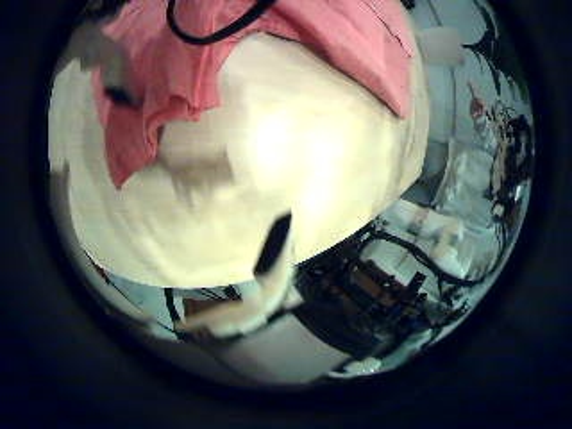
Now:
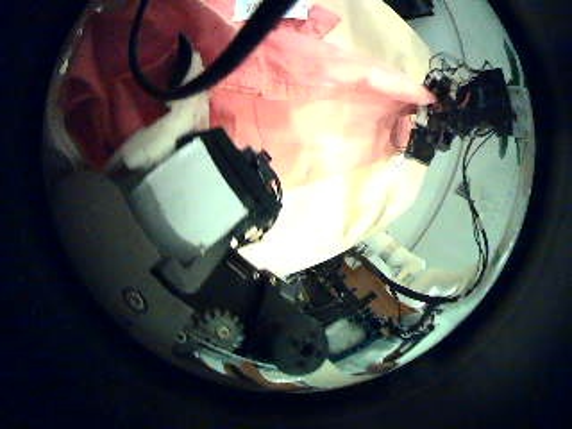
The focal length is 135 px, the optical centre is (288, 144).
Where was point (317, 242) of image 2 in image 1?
[345, 181]
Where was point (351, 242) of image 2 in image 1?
[377, 203]
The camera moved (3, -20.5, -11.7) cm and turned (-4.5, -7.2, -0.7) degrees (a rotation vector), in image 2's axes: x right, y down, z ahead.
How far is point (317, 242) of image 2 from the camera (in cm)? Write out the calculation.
In image 1: (345, 181)
Lens distortion: too large to triangulate
Depth ≈ 28.9 cm
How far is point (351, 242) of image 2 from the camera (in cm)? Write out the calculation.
In image 1: (377, 203)
Lens distortion: too large to triangulate
Depth ≈ 36.2 cm
